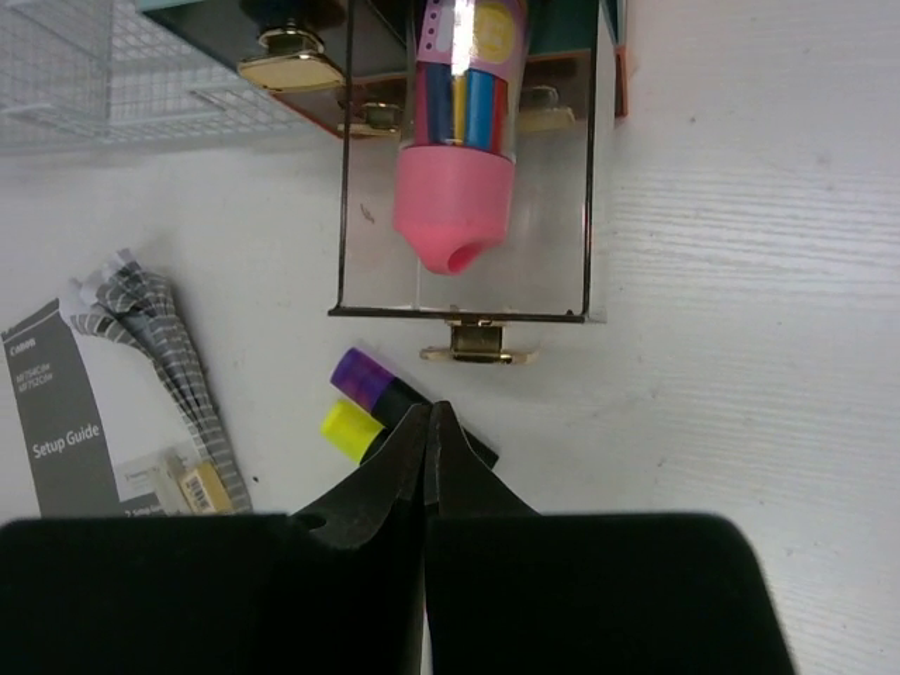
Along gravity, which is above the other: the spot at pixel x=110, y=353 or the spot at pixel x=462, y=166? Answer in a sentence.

It's the spot at pixel x=462, y=166.

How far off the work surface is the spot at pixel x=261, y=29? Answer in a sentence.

Its height is 12.3 cm.

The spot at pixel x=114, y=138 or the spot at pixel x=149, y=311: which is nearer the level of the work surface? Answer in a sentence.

It's the spot at pixel x=114, y=138.

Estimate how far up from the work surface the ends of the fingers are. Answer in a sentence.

I'd estimate 15.7 cm.

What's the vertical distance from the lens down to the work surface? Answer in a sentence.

It's 29.6 cm up.

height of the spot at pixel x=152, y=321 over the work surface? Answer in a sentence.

It's 3.3 cm up.

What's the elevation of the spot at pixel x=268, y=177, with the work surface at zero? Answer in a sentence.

Its height is 0.0 cm.

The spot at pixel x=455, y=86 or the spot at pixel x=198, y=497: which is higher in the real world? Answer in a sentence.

The spot at pixel x=455, y=86 is higher.

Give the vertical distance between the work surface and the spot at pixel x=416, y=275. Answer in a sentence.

Its height is 11.8 cm.

